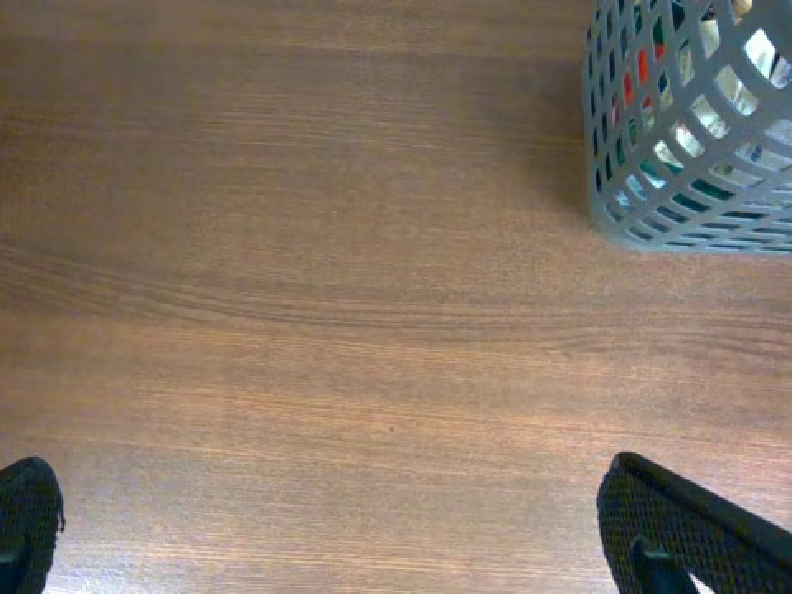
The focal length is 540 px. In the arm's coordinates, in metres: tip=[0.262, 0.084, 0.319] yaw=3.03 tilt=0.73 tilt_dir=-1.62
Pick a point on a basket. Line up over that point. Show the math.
Basket: pixel (726, 80)
Going straight down, the gripper lands at: (361, 457)
Gap right in the picture ≈ 0.172 m
Gap up in the picture ≈ 0.173 m
Picture right, in the arm's axes = (cos(yaw), sin(yaw)) = (cos(3.03), sin(3.03)) = (-0.994, 0.111)
Picture up, in the arm's axes = (-sin(yaw), cos(yaw)) = (-0.111, -0.994)
Move = gap right · picture right + gap up · picture up = 0.172 · (-0.994, 0.111) + 0.173 · (-0.111, -0.994) = (-0.190, -0.153) m
New position = tip + move = (0.262, 0.084) + (-0.190, -0.153) = (0.072, -0.069) m
Length of the move = √((-0.190)² + (-0.153)²) = 0.244 m
Lined up to begin with (within 0.02 m)? 0.244 ≥ 0.02, so no
